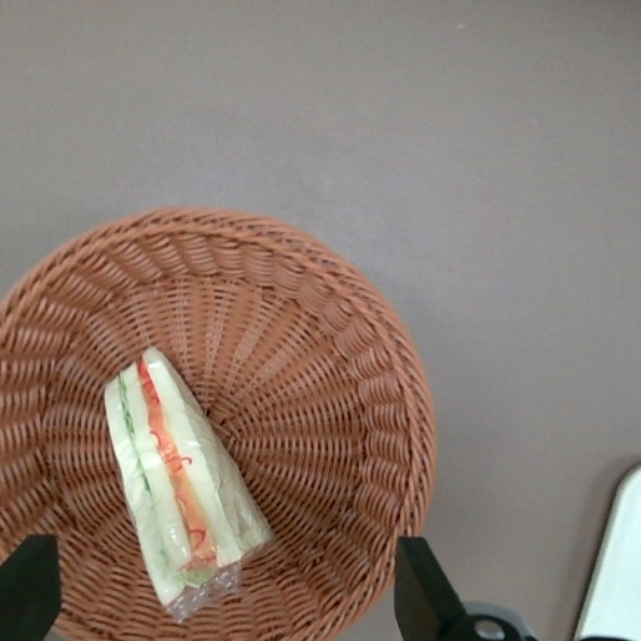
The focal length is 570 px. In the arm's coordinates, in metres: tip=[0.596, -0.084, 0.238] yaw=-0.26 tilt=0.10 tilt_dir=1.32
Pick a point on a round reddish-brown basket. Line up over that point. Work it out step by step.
Round reddish-brown basket: pixel (297, 361)
Going straight down, the gripper lands at: (254, 417)
Error right in the picture ≈ 0.028 m
Error up in the picture ≈ 0.038 m
Picture right, in the arm's axes = (cos(yaw), sin(yaw)) = (cos(-0.26), sin(-0.26)) = (0.966, -0.257)
Picture up, in the arm's axes = (-sin(yaw), cos(yaw)) = (0.257, 0.966)
Move = error right × picture right + error up × picture up = 0.028 × (0.966, -0.257) + 0.038 × (0.257, 0.966) = (0.037, 0.030) m
Goal = tip + move = (0.596, -0.084) + (0.037, 0.030) = (0.633, -0.054) m
Distance to move = √(0.037² + 0.030²) = 0.048 m
Lined up to begin with (within 0.02 m)? 0.048 ≥ 0.02, so no
